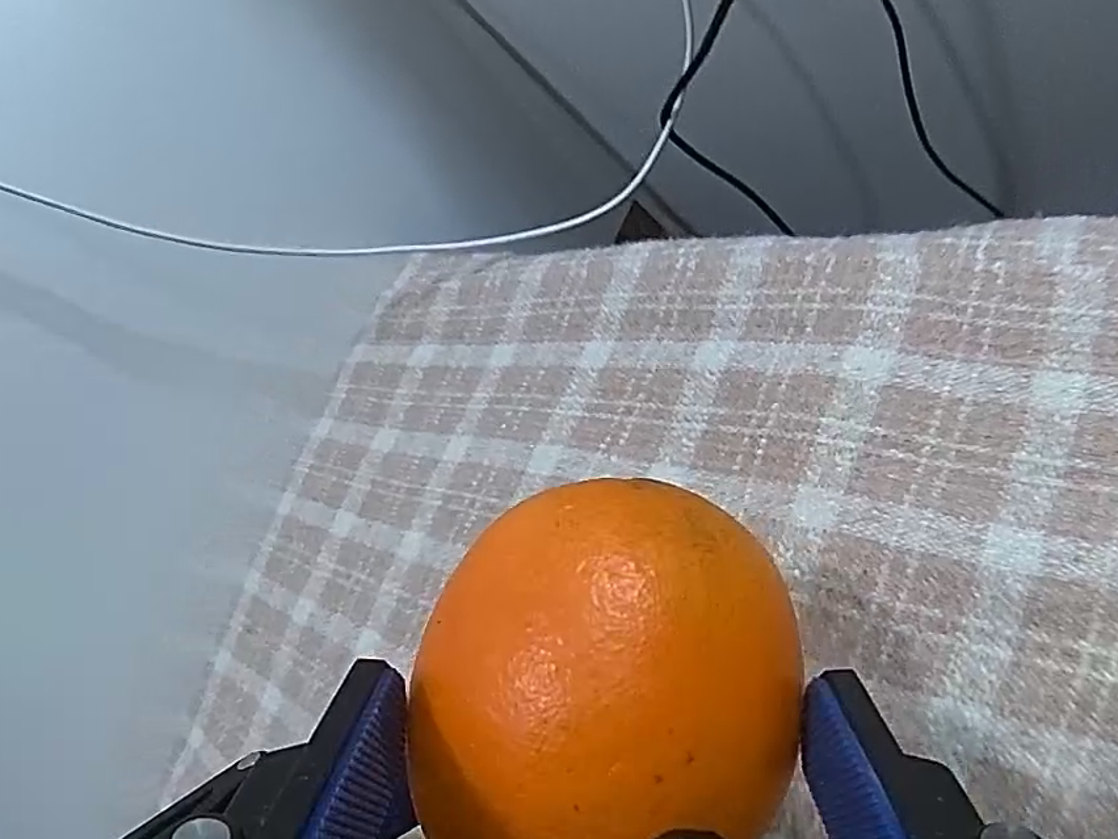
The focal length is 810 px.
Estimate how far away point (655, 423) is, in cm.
22.9
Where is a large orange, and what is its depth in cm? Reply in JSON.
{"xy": [606, 668], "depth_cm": 10.1}
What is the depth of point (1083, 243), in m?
0.168
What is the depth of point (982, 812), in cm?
13.2
